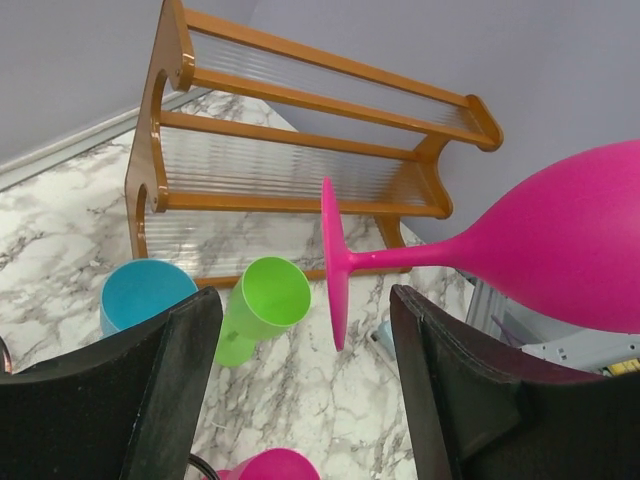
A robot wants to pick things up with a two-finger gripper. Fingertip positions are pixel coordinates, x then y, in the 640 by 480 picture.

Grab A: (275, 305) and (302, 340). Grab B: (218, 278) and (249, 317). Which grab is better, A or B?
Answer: A

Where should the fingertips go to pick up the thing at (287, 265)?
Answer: [[239, 273], [296, 327]]

